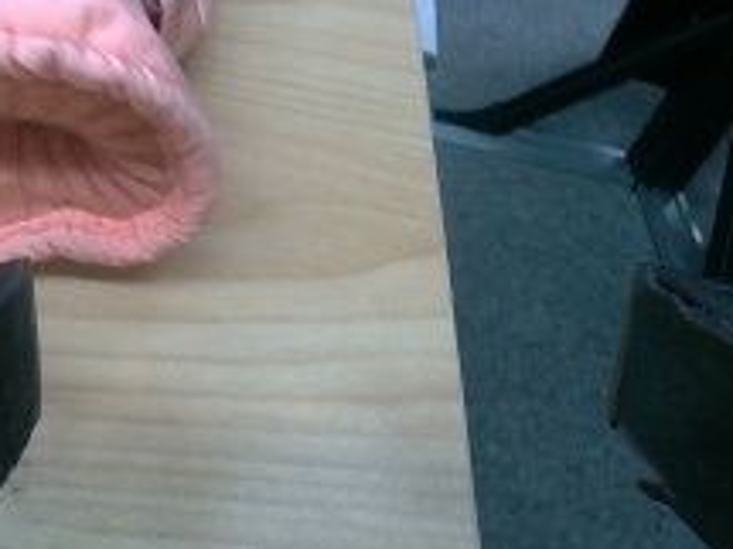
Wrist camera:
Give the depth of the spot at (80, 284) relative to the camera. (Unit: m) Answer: 0.142 meters
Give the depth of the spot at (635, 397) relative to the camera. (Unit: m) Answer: 0.096 meters
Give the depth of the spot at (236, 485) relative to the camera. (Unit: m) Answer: 0.124 meters
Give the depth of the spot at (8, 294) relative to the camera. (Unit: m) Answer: 0.080 meters
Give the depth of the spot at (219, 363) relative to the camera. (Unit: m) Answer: 0.140 meters
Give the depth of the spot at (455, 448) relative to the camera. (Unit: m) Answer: 0.142 meters
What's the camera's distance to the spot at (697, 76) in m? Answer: 1.245 meters
